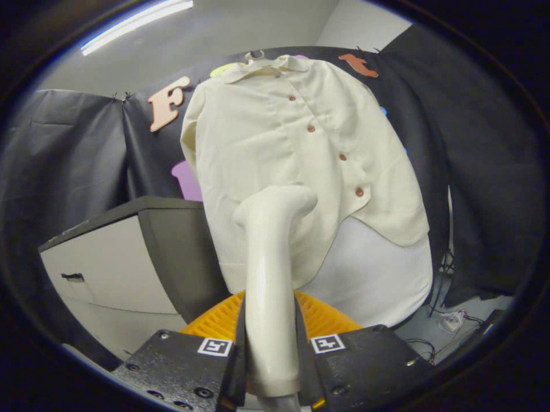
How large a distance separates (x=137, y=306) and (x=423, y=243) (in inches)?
19.22

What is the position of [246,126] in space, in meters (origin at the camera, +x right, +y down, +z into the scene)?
(-0.053, -0.173, 0.325)

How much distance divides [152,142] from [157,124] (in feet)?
0.34

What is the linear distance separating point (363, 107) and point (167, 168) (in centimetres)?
75.0

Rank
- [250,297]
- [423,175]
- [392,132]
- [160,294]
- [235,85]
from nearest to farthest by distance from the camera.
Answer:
[250,297], [160,294], [392,132], [235,85], [423,175]

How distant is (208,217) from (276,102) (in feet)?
0.95

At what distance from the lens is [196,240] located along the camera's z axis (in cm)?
26.4

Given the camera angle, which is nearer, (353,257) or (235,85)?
(353,257)

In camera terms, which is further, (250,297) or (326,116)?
(326,116)

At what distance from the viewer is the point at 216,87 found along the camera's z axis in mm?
351

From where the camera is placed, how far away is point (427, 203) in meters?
0.59

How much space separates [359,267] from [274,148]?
27.4cm

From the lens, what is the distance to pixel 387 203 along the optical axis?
28.7 cm

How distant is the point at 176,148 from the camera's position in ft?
2.24

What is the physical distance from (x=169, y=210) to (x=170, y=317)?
6.48 inches

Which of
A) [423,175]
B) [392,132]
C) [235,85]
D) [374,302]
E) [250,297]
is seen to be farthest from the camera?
[423,175]

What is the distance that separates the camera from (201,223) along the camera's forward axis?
0.990 feet

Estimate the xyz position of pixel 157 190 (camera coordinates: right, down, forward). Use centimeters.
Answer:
(-50.9, -8.4, 70.3)

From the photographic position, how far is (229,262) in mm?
282

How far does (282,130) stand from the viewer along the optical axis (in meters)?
0.32

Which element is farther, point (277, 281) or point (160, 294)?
point (160, 294)

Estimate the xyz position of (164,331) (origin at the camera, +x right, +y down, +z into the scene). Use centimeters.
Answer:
(-5.5, 7.1, 5.9)

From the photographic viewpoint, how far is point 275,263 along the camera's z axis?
121mm
